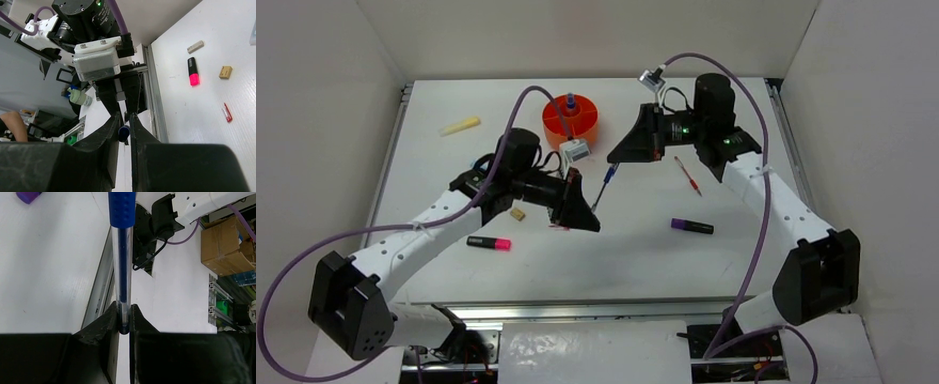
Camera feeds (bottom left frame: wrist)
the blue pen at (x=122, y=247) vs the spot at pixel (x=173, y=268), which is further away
the spot at pixel (x=173, y=268)
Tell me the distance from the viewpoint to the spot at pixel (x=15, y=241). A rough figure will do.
about 30 cm
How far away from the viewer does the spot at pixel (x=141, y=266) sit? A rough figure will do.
about 49 cm
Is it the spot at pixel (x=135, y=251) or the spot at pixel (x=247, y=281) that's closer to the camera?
the spot at pixel (x=135, y=251)
